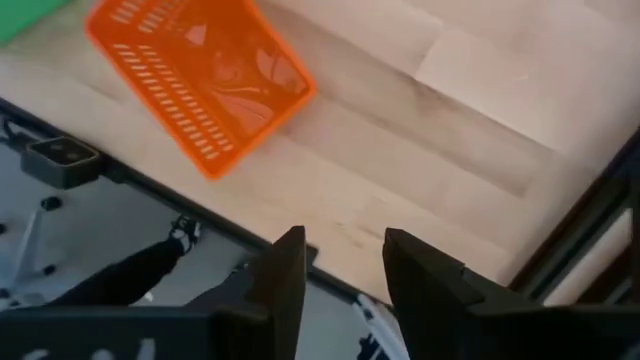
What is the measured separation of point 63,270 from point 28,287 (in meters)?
0.128

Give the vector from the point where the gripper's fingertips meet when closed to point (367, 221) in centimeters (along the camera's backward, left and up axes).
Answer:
(-18.9, -3.6, -1.7)

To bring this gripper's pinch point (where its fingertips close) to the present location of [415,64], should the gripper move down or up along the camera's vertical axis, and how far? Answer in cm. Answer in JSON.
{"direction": "up", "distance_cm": 11.2}

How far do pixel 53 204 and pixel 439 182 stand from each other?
163.8 cm

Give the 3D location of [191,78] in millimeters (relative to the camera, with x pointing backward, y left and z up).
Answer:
(-292, 113, 95)

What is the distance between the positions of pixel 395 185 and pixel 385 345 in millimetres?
150

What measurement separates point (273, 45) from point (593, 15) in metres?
0.236

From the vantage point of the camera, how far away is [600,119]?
0.793 ft

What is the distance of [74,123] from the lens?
1.083 ft

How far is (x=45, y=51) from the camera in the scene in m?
0.315

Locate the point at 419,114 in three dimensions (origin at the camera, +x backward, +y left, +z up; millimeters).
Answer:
(-266, -85, 56)

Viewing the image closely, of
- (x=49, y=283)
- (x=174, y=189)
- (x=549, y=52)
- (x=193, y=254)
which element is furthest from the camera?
(x=49, y=283)

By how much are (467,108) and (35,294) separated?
1.802 m

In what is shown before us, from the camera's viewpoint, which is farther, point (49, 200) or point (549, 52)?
point (49, 200)

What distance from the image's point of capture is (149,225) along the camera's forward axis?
4.238 feet

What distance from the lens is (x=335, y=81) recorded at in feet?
0.889

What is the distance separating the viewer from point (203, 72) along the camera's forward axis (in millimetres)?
289

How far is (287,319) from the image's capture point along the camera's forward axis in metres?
0.074

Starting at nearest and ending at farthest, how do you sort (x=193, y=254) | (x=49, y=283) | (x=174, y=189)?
(x=174, y=189) < (x=193, y=254) < (x=49, y=283)

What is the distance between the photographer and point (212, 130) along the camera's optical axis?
0.284 metres

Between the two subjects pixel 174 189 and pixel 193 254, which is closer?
pixel 174 189

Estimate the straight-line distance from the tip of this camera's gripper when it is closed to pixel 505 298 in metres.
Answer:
0.055

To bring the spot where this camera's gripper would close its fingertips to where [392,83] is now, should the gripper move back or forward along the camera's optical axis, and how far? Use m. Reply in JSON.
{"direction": "forward", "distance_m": 0.154}

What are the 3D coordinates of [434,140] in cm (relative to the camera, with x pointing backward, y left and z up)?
(-26.9, -9.8, 3.5)

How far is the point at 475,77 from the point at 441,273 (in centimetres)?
22.8

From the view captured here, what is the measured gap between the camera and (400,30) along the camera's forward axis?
0.252 meters
